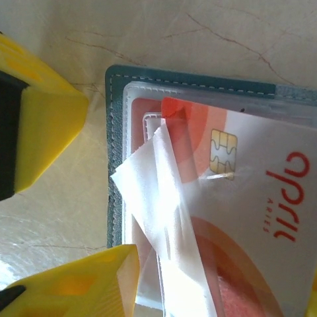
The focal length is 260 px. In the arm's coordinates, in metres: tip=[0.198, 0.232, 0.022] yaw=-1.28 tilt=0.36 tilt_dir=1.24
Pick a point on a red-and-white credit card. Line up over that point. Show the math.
Red-and-white credit card: at (269, 218)
Spot straight below the gripper: (197, 257)
Error right in the image ≈ 0.023 m
Error up in the image ≈ 0.030 m
Image right, in the arm's axes = (cos(yaw), sin(yaw)) = (cos(-1.28), sin(-1.28)) = (0.287, -0.958)
Image up, in the arm's axes = (-sin(yaw), cos(yaw)) = (0.958, 0.287)
Move = error right × image right + error up × image up = 0.023 × (0.287, -0.958) + 0.030 × (0.958, 0.287) = (0.035, -0.013) m
Target = tip + move = (0.198, 0.232) + (0.035, -0.013) = (0.233, 0.219) m
Length of the move = √(0.035² + (-0.013)²) = 0.037 m
Lined up before the move (within 0.02 m)? 0.037 ≥ 0.02, so no
